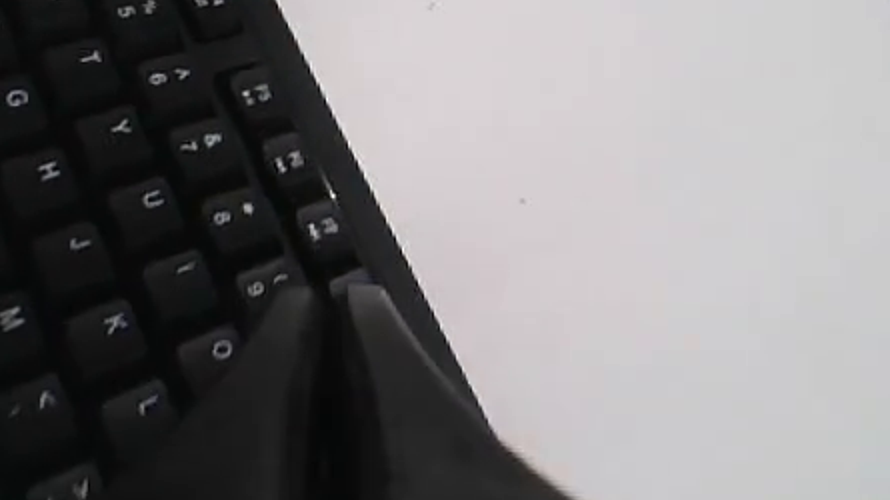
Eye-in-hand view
Is the keyboard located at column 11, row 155 on the gripper's right or left side?
Left.

if the hand moves 50 mm straight ahead, does it still fall short of the keyboard
Answer yes or no.
Yes.

